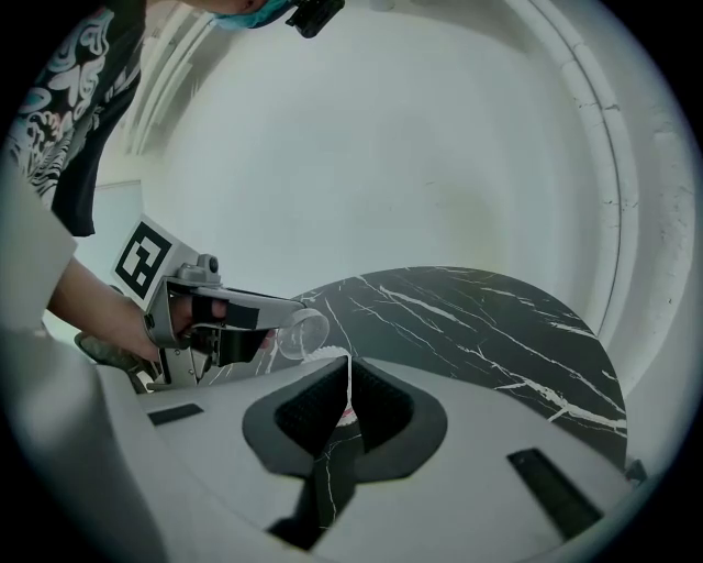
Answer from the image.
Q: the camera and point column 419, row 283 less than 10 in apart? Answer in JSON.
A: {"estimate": false}
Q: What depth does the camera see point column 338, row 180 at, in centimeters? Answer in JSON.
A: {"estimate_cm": 59.5}
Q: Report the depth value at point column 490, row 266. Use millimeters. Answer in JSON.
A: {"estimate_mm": 493}
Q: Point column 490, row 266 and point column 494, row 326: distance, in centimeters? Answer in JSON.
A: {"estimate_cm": 40.9}
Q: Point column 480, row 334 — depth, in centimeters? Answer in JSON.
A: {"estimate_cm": 20.6}
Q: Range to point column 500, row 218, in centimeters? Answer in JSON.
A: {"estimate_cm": 42.9}
